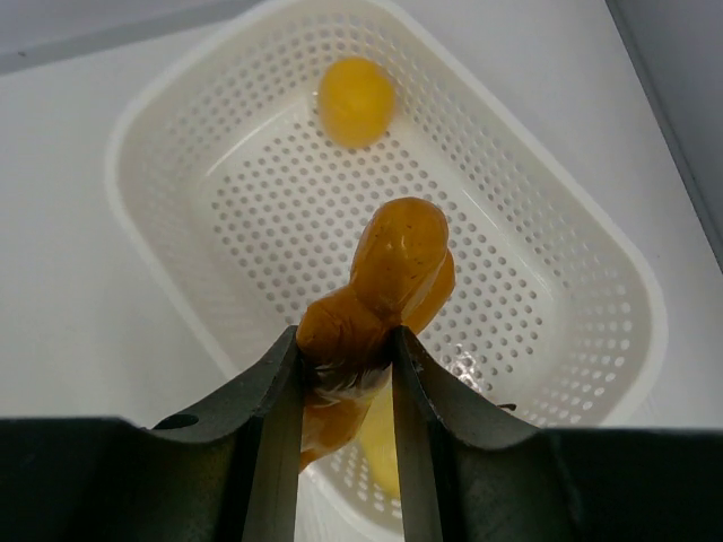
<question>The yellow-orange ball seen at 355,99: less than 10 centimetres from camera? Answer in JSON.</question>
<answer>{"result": false}</answer>
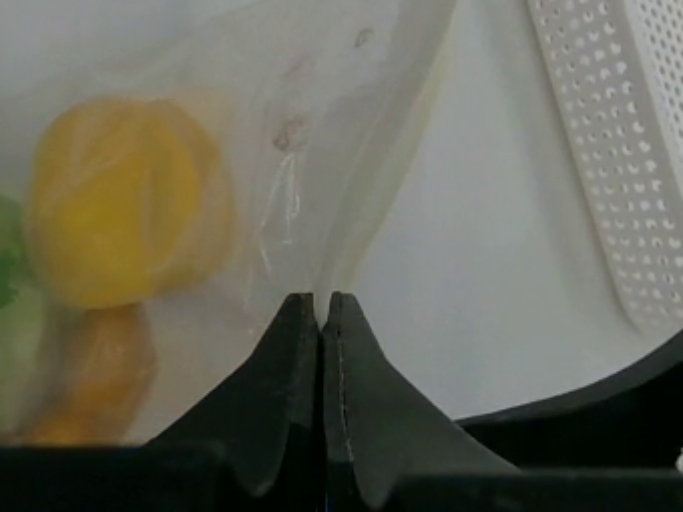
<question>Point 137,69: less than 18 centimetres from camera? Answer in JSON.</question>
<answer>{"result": false}</answer>
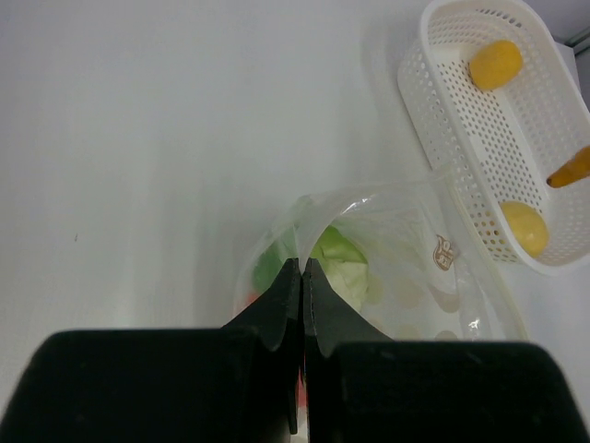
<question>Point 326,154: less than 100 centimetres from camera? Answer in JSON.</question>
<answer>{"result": true}</answer>
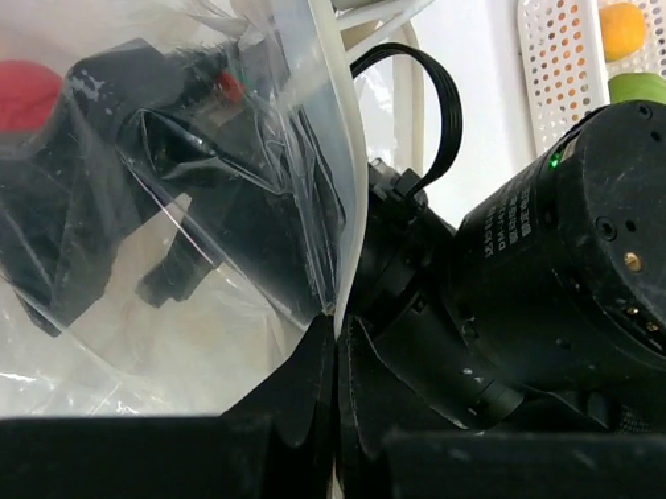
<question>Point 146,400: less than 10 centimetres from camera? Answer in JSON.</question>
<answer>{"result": false}</answer>
